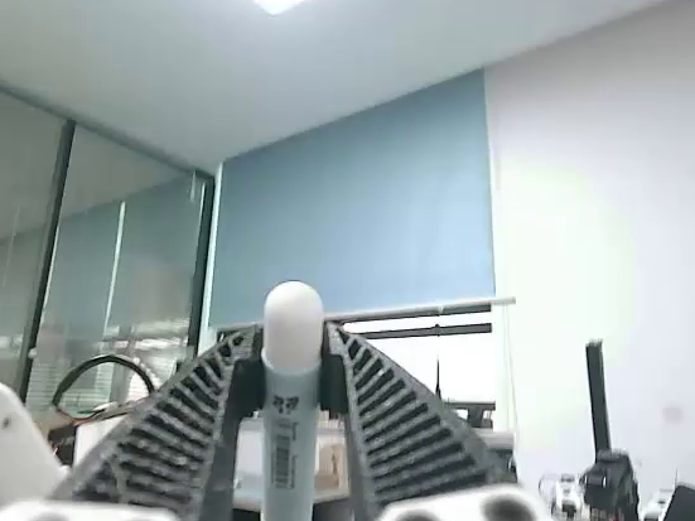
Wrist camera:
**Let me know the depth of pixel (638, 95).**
Approx. 2.016 m

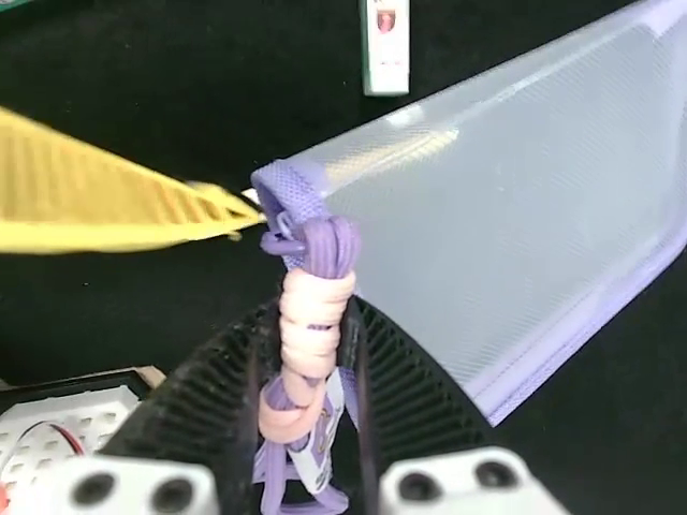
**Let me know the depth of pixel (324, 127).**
Approx. 0.210 m

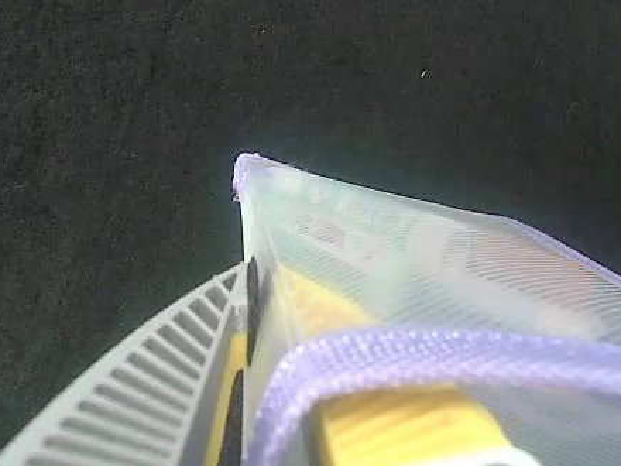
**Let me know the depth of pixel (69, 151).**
Approx. 0.280 m

